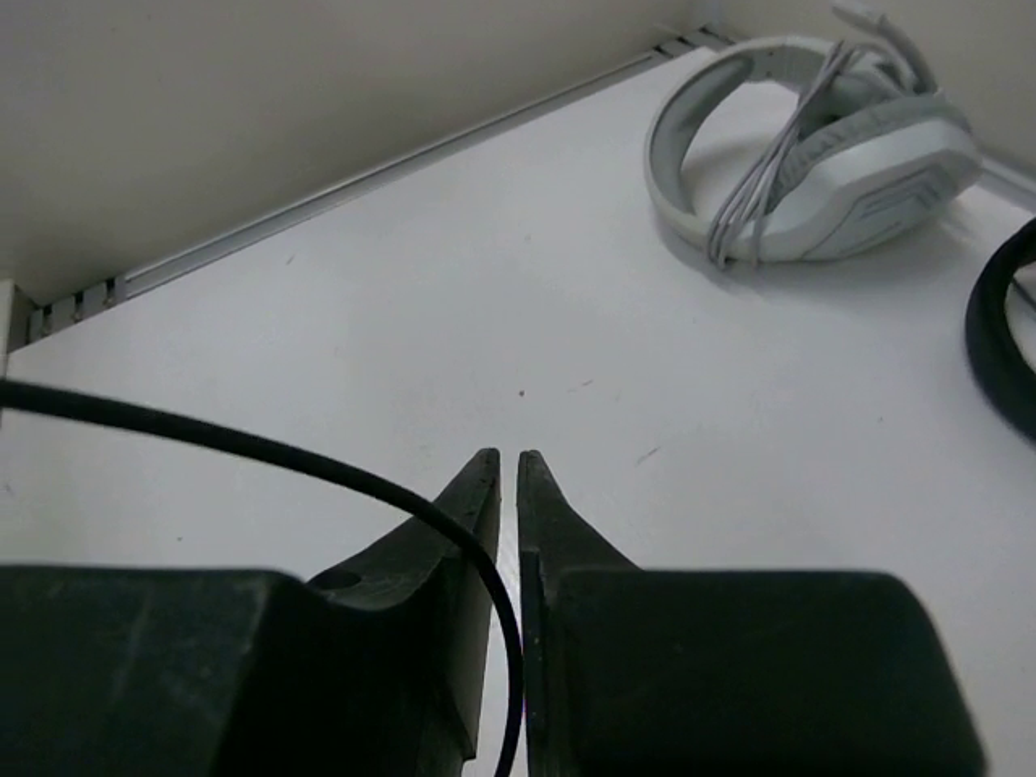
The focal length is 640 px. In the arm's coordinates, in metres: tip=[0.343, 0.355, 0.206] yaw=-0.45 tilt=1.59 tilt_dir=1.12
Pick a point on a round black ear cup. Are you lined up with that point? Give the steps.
Round black ear cup: at (1006, 376)
Going straight down, the gripper lands at: (582, 691)
Error right in the picture ~ 0.224 m
Error up in the picture ~ 0.132 m
Picture right, in the arm's axes = (cos(yaw), sin(yaw)) = (cos(-0.45), sin(-0.45)) = (0.900, -0.435)
Picture up, in the arm's axes = (-sin(yaw), cos(yaw)) = (0.435, 0.900)
Move = error right * picture right + error up * picture up = 0.224 * (0.900, -0.435) + 0.132 * (0.435, 0.900) = (0.259, 0.021) m
Target = tip + move = (0.343, 0.355) + (0.259, 0.021) = (0.602, 0.376) m
Distance to move = sqrt(0.259**2 + 0.021**2) = 0.260 m
Lined up (within 0.02 m)? 0.260 >= 0.02, so no
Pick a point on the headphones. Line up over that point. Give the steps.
Headphones: at (871, 152)
Going straight down, the gripper lands at: (582, 691)
Error right in the picture ~ 0.179 m
Error up in the picture ~ 0.239 m
Picture right, in the arm's axes = (cos(yaw), sin(yaw)) = (cos(-0.45), sin(-0.45)) = (0.900, -0.435)
Picture up, in the arm's axes = (-sin(yaw), cos(yaw)) = (0.435, 0.900)
Move = error right * picture right + error up * picture up = 0.179 * (0.900, -0.435) + 0.239 * (0.435, 0.900) = (0.265, 0.137) m
Target = tip + move = (0.343, 0.355) + (0.265, 0.137) = (0.608, 0.492) m
Distance to move = sqrt(0.265**2 + 0.137**2) = 0.298 m
Lined up to begin with (within 0.02 m)? 0.298 >= 0.02, so no
